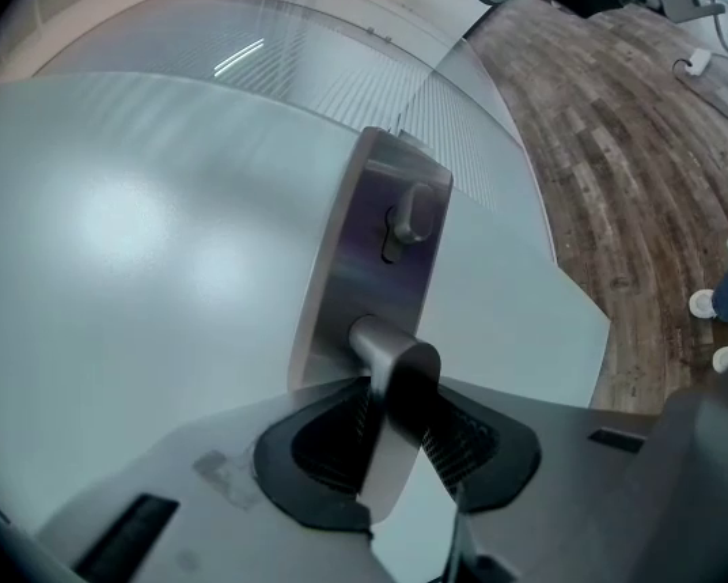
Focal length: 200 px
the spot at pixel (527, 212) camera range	68.6 cm.
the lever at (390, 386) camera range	7.9 cm.
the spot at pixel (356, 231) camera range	11.0 cm.
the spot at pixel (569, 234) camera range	67.1 cm.
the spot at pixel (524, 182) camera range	76.3 cm.
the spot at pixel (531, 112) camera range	87.5 cm.
